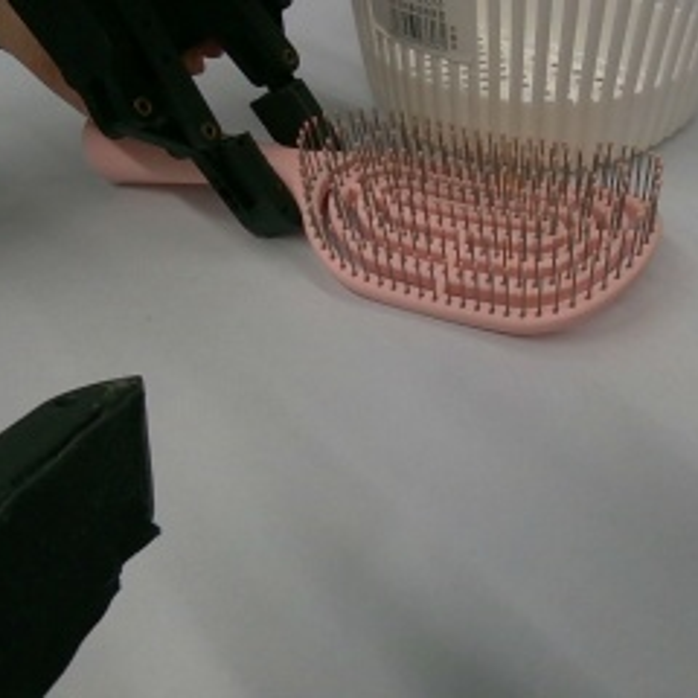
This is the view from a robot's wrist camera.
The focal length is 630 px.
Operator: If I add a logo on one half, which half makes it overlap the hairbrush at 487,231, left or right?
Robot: Right.
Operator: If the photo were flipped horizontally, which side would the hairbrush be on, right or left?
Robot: Left.
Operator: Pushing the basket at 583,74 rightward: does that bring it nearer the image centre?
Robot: No.
